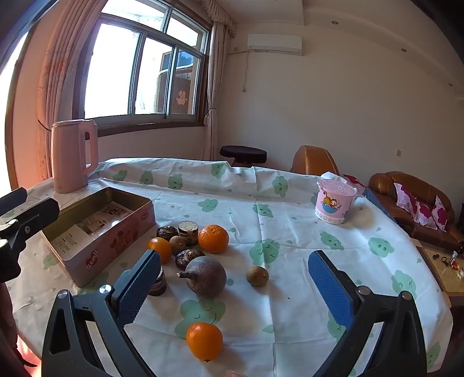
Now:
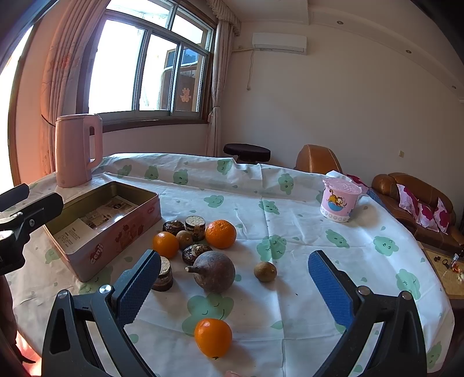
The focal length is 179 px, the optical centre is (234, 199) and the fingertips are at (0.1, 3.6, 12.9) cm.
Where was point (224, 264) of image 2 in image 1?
[215, 269]
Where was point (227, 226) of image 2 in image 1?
[219, 230]
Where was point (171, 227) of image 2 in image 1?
[165, 233]
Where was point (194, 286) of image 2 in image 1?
[186, 291]
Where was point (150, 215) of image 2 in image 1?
[144, 220]
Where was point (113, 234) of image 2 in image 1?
[108, 240]
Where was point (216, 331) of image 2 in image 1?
[207, 335]
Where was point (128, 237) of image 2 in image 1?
[123, 243]
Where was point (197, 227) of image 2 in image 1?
[190, 232]
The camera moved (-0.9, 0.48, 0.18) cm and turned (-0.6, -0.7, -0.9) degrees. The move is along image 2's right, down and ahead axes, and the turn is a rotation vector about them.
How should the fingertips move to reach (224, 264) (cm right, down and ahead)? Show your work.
Match in image 1: (215, 269)
Lens distortion: small
Without the rotation = (215, 269) rotated by (0.6, 0.7, 0.9) degrees = (216, 266)
Shift in x = 216 - 224 = -8 px, too small to triangulate
Depth by eye ~ 17.9 cm
Right of the camera ~ -1.0 cm
Down from the camera ~ 6.8 cm
From the fingertips = (right, down, depth) - fingertips = (-1.0, 6.8, 17.9) - (0.1, 3.6, 12.9) = (-1.1, 3.2, 5.0) cm
Would closing now pinch that exact spot? no
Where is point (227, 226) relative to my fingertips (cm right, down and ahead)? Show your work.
Match in image 1: (219, 230)
Lens distortion: small
Without the rotation = (219, 230) rotated by (0.6, 0.7, 0.9) degrees = (221, 228)
Shift in x = 221 - 227 = -6 px, too small to triangulate
Depth by eye ~ 26.2 cm
Right of the camera = (x - centre x) * depth / focal length = (227 - 234) * 26.2 / 179 = -1.0 cm
Down from the camera = (y - centre y) * depth / focal length = (226 - 199) * 26.2 / 179 = 4.0 cm
From the fingertips = (right, down, depth) - fingertips = (-1.0, 4.0, 26.2) - (0.1, 3.6, 12.9) = (-1.1, 0.4, 13.3) cm
Would closing now pinch that exact spot? no
